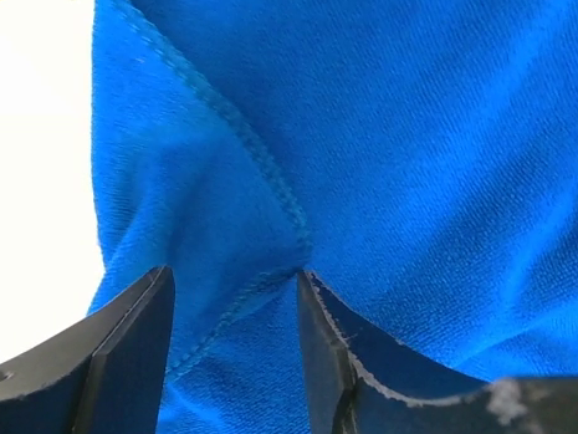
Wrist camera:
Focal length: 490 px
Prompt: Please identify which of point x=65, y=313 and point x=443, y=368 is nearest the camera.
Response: point x=443, y=368

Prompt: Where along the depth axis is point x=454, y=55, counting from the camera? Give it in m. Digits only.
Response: 0.140

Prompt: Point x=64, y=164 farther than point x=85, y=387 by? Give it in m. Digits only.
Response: 0.080

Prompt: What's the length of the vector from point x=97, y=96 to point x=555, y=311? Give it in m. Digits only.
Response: 0.156

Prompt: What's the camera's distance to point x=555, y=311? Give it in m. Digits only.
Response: 0.162

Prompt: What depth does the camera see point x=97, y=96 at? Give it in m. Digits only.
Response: 0.130

